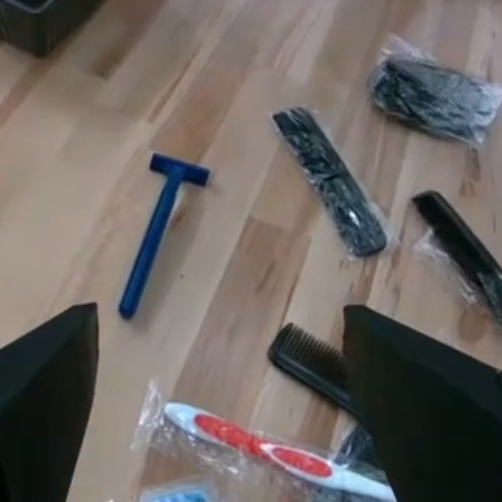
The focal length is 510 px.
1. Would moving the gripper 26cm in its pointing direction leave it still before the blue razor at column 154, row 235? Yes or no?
no
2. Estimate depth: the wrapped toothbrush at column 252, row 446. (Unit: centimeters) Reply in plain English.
The depth is 25.6cm.
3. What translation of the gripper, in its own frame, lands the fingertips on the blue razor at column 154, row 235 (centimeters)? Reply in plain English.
Move 2.4cm left, 4.1cm down and 19.4cm forward.
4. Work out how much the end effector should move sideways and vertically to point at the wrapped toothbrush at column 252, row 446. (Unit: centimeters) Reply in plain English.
Shift 2.8cm right and 12.6cm down.
